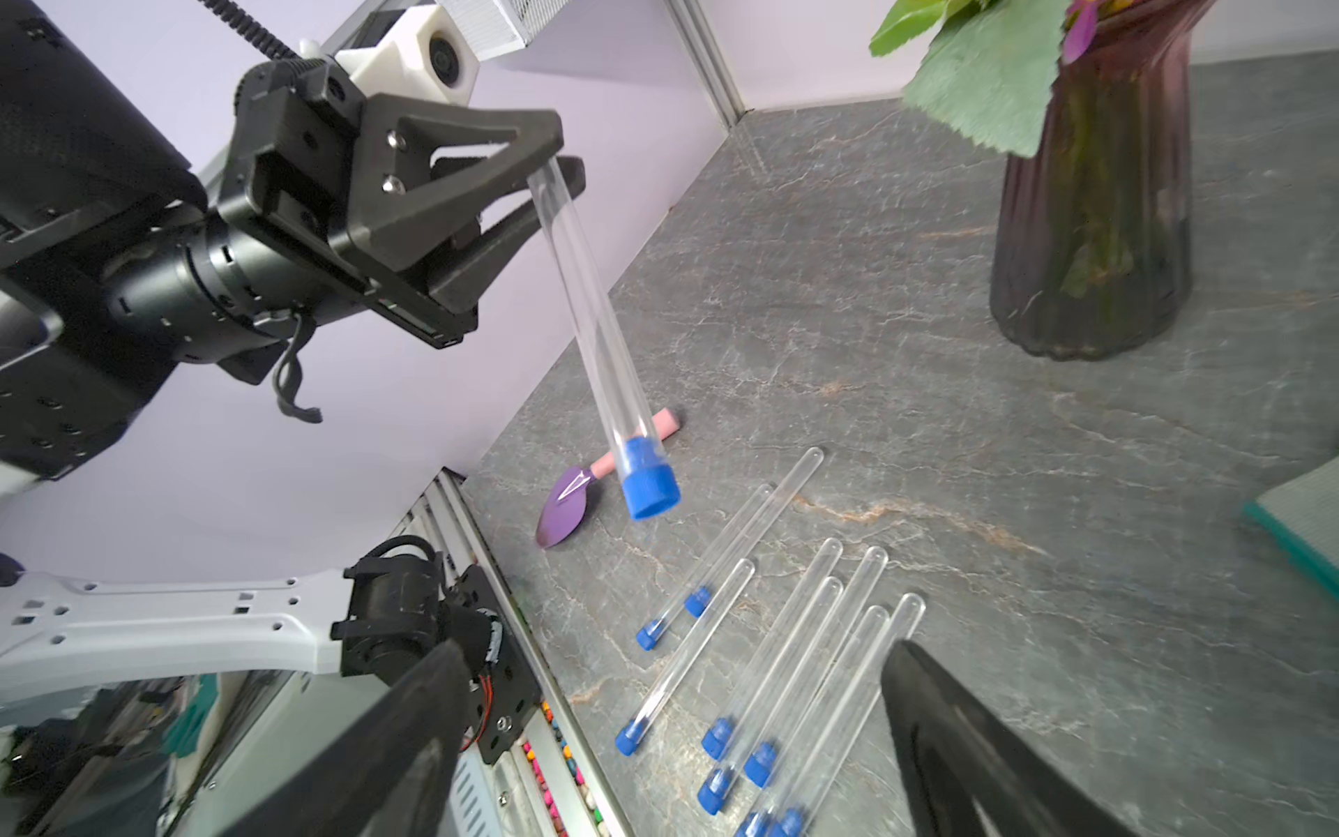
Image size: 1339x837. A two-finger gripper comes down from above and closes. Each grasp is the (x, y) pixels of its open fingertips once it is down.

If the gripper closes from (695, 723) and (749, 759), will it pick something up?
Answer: Yes

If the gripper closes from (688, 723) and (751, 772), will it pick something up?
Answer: Yes

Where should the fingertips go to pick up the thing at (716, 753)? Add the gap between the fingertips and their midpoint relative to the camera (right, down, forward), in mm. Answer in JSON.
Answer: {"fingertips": [[701, 724], [743, 755]], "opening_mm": 35, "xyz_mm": [33, 211, 320]}

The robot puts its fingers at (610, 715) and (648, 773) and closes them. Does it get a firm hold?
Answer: Yes

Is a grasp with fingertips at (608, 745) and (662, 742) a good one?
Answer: Yes

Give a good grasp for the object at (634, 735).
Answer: [[610, 740], [660, 730]]

